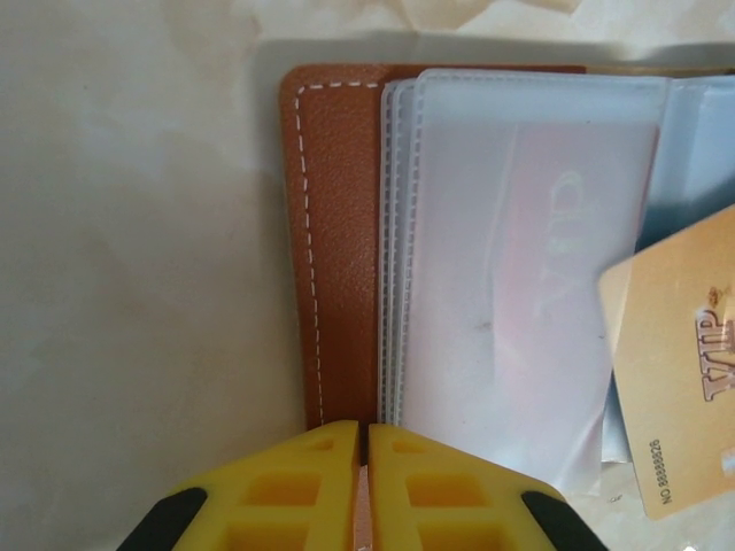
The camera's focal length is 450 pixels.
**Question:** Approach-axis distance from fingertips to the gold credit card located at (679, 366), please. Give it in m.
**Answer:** 0.020

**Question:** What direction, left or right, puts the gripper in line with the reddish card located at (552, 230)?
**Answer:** right

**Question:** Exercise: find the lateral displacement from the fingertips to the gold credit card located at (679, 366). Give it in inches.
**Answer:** 3.0 right

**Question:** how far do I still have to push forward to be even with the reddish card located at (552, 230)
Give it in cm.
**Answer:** 1.4

